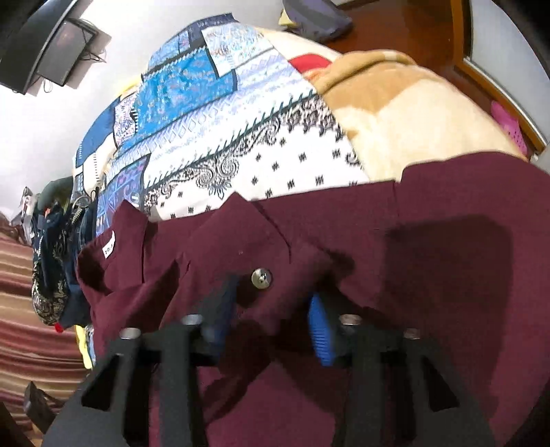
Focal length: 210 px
### Tell me how far into the scene the beige blanket at (395,113) sits, measured from the camera.
117 millimetres

### How far away from the viewer does the metal button at (261,277) sit?
117 millimetres

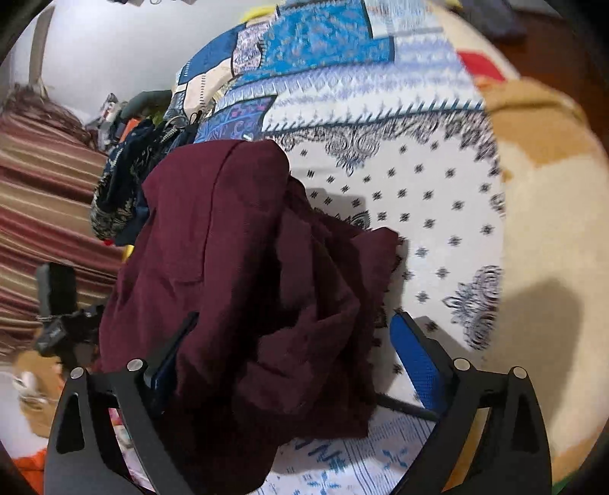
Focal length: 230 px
### Tell me how far into the scene the spot at pixel (418,220) sits, measured from the camera.
122 millimetres

### How far away from the viewer does the bedspread at (418,190) sit?
126 millimetres

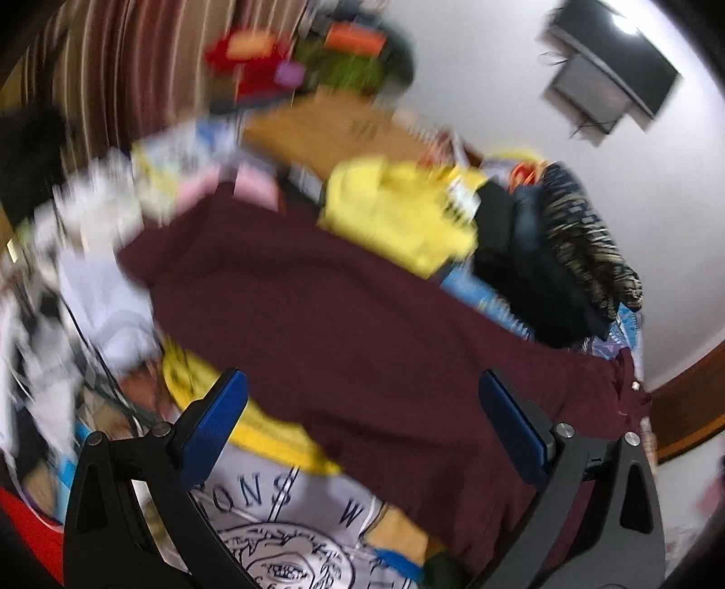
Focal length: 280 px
### Tell me how far into the scene the printed white T-shirt at (281,512) sits, measured from the camera.
145 millimetres

### How far away from the viewer does the yellow garment at (399,218) sit?
329 millimetres

